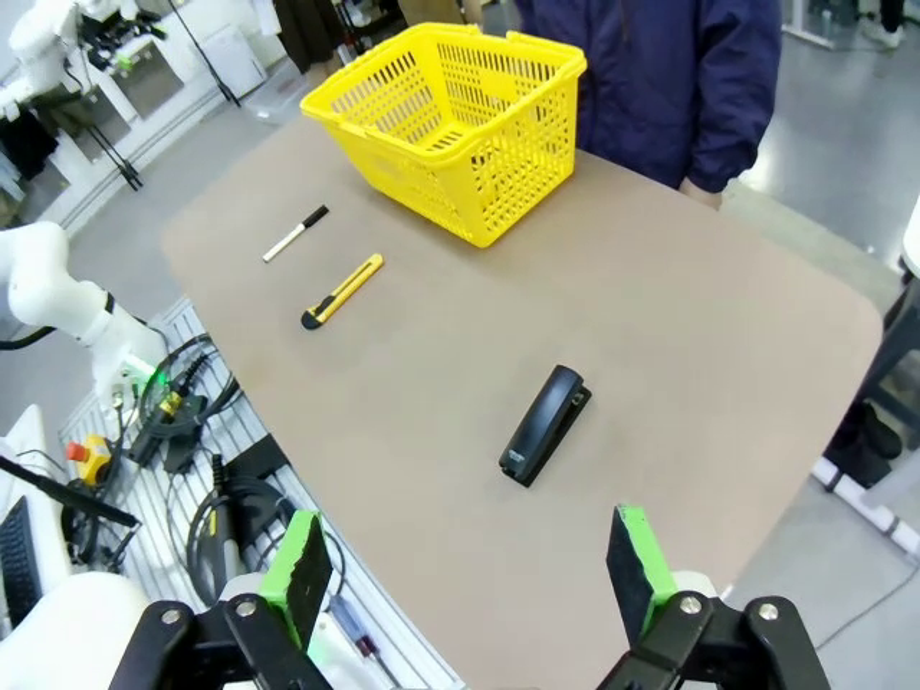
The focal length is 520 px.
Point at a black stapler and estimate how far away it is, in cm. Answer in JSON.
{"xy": [545, 423], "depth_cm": 48.1}
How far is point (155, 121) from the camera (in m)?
3.674
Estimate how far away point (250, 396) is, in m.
0.666
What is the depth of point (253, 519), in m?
0.717
